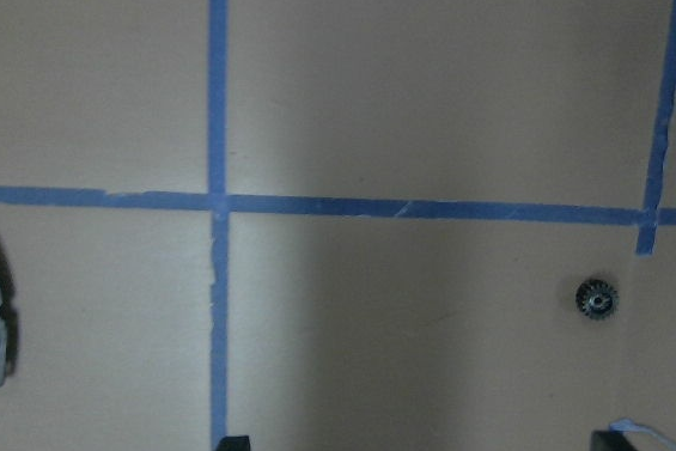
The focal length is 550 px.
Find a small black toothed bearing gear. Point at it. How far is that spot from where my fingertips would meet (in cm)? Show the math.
Where the fingertips would meet: at (417, 444), depth ≈ 16.0 cm
Small black toothed bearing gear: at (595, 296), depth ≈ 31.6 cm
Forward = object depth − fingertip depth = 31.6 − 16.0 = 15.6 cm
Right of the fingertips ≈ 11.3 cm
Down from the fingertips ≈ -2.8 cm
Distance = √(forward² + right² + down²) = √(15.6² + 11.3² + (-2.8)²) = 19.5 cm
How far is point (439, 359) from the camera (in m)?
0.33
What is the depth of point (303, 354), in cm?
32.9
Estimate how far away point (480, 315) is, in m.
0.33
